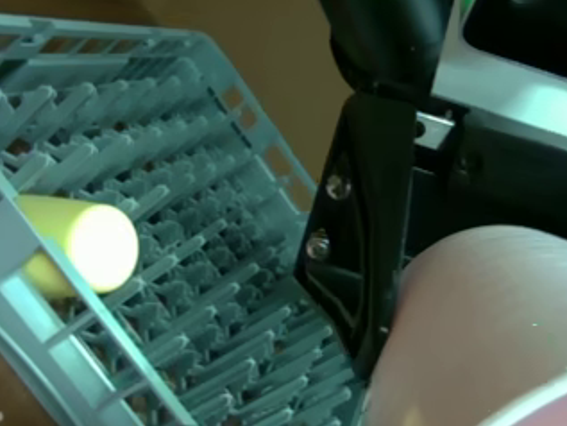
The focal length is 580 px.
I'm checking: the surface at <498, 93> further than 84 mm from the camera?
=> yes
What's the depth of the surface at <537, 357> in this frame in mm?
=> 68 mm
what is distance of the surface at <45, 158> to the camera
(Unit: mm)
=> 401 mm
